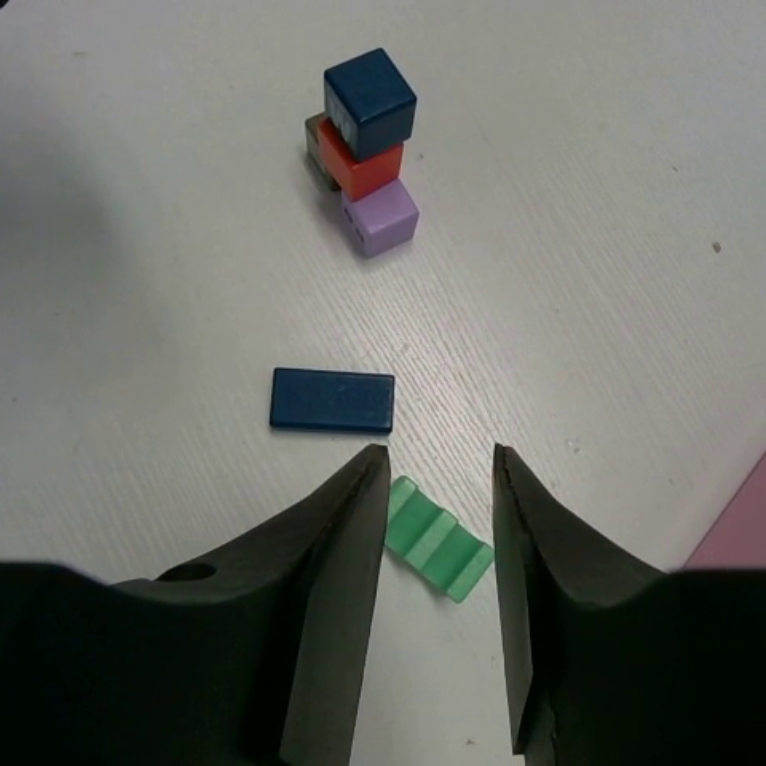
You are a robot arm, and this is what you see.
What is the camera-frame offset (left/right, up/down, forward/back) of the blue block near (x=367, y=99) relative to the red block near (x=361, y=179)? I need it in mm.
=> right: 9 / up: 21 / back: 37
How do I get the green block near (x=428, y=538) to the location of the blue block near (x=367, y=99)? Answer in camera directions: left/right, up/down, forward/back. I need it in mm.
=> left: 24 / up: 191 / back: 31
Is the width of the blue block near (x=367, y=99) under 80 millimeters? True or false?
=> true
